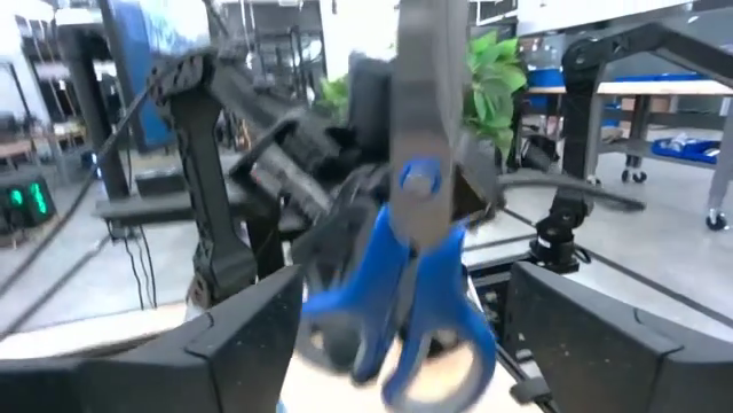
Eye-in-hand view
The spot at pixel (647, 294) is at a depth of 1.959 metres.
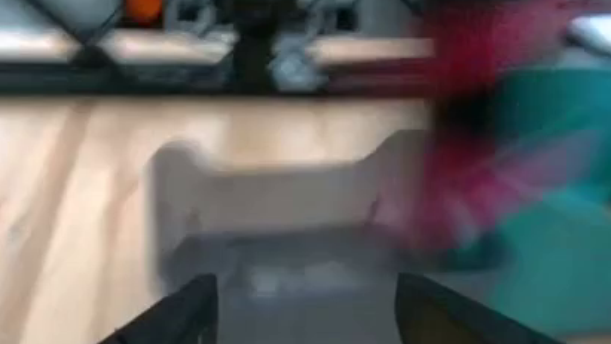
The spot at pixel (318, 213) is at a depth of 0.380 metres.
